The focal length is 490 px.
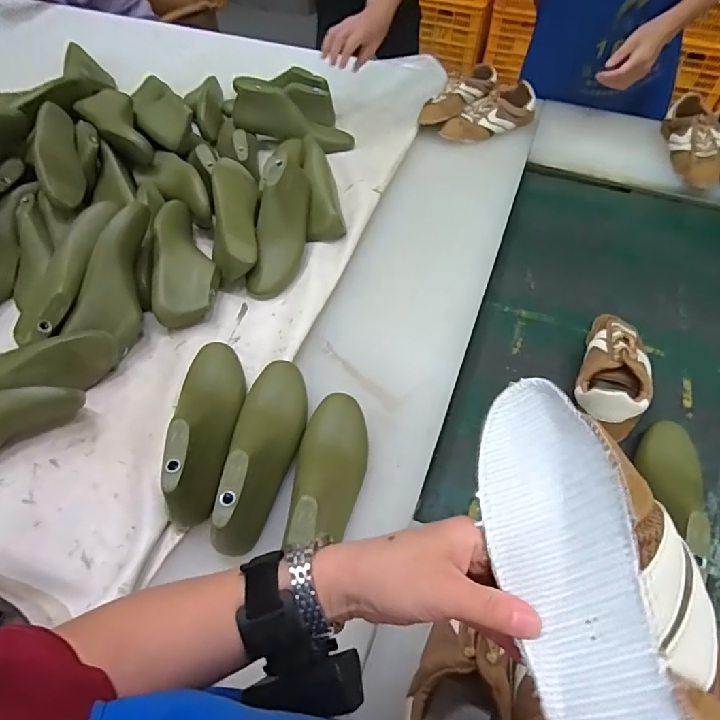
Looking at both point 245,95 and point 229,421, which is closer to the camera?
point 229,421

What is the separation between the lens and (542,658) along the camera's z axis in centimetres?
24.4

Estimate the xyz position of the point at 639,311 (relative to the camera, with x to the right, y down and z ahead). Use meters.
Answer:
(0.473, -0.082, 0.825)

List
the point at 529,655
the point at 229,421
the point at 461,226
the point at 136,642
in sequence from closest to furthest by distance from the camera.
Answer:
the point at 529,655 < the point at 136,642 < the point at 229,421 < the point at 461,226

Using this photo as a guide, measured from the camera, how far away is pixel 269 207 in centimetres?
77.8

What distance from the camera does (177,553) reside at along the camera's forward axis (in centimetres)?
54.3

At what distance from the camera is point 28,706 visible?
22.0 cm

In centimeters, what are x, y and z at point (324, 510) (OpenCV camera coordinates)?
(-3.6, 15.4, 49.9)

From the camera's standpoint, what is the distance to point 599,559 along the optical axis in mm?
253

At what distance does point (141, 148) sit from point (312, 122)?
0.345 meters

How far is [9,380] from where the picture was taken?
608 mm

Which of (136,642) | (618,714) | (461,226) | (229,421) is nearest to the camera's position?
(618,714)

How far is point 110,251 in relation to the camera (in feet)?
2.288

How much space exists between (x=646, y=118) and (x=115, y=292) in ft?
3.880

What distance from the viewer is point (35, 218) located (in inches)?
30.50

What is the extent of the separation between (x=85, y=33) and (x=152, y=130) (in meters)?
0.886

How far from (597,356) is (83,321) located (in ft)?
2.383

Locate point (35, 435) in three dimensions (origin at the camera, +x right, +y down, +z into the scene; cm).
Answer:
(-41.3, 9.6, 62.0)

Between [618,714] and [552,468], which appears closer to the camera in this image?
[618,714]

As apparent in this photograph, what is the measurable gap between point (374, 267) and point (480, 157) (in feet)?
1.340

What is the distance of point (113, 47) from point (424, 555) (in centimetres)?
178.8

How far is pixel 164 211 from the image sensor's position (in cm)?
79.9

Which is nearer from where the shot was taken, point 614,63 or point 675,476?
point 675,476
